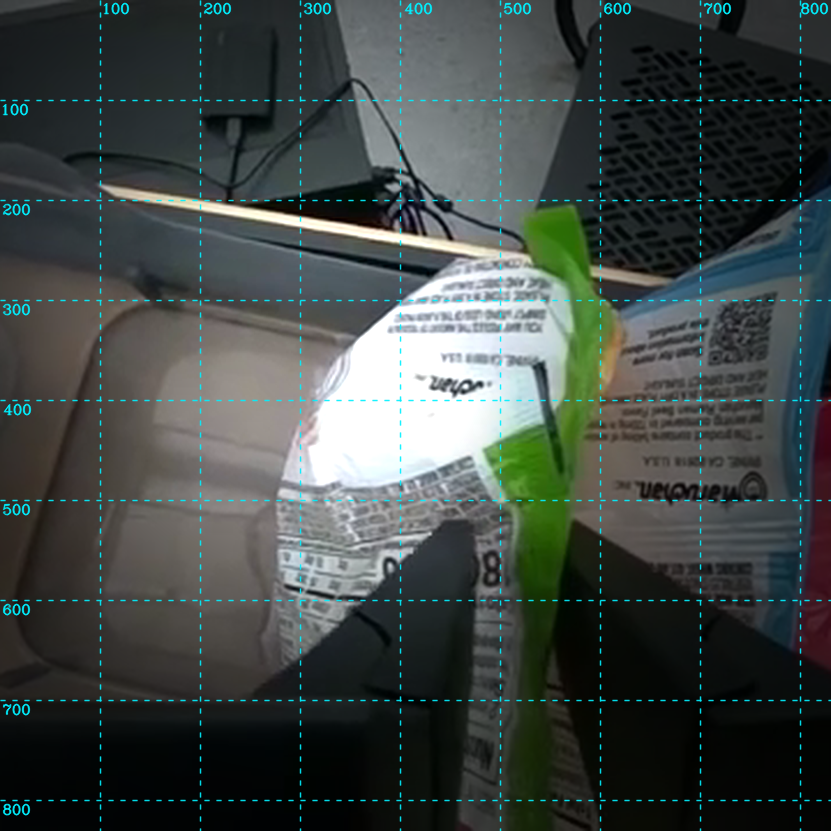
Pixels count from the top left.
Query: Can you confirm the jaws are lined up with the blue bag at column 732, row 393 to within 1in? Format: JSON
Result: {"estimate": false}
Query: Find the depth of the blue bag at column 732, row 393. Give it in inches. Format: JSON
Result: {"estimate_in": 5}
